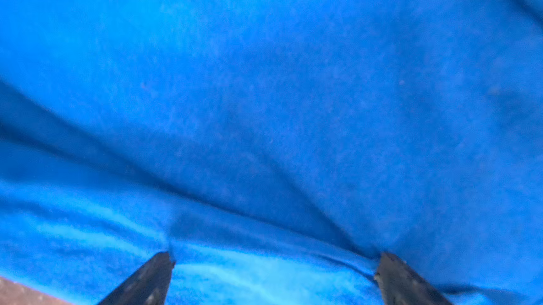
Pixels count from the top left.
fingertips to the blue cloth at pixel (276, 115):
6.1 centimetres.
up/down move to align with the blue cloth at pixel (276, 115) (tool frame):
Up by 6.0 centimetres.
